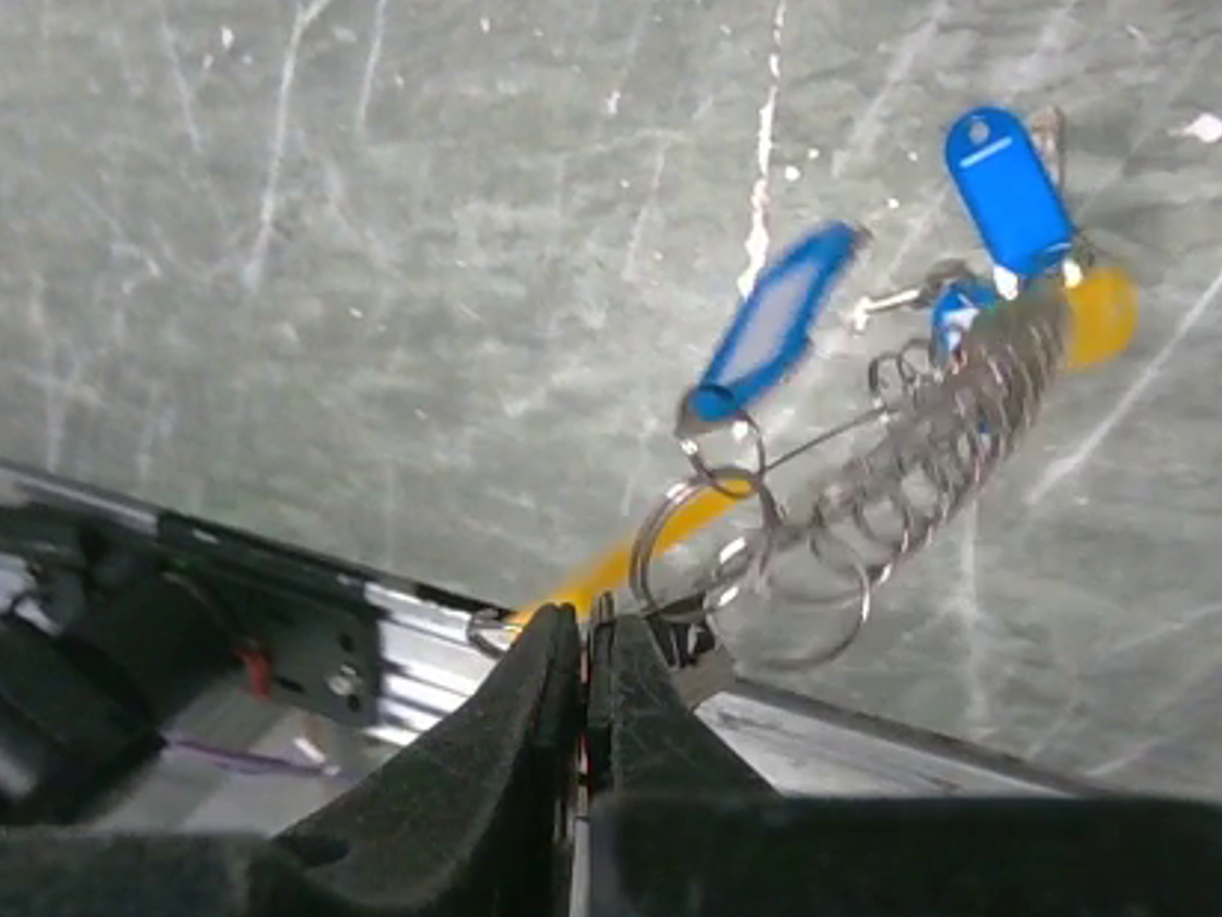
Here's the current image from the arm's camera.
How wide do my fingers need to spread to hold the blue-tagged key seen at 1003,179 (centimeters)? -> 2.1 cm
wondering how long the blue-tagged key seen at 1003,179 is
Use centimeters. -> 4.8 cm
